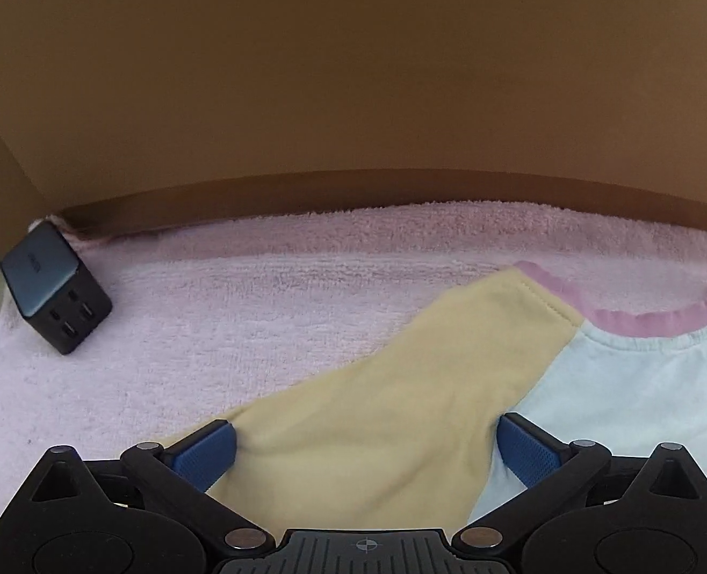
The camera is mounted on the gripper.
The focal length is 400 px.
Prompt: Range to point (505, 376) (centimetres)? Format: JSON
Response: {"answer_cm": 13.2}

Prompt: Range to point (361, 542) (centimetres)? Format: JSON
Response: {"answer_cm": 5.7}

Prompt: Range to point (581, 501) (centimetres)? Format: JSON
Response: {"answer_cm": 6.9}

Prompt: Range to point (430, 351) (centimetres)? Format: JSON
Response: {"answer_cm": 14.1}

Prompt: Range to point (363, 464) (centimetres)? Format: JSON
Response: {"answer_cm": 11.9}

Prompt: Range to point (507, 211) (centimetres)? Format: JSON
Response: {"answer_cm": 17.0}

